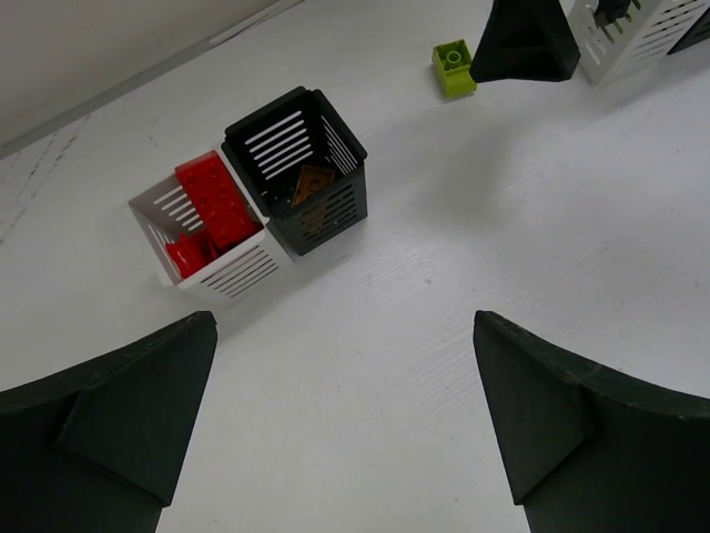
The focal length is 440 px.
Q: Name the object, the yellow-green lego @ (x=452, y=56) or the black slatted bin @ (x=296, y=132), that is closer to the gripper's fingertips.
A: The black slatted bin
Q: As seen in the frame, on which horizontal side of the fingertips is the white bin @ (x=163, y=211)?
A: Left
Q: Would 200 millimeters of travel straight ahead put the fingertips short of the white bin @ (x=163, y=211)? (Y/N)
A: N
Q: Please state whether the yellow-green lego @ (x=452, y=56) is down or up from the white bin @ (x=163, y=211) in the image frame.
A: Up
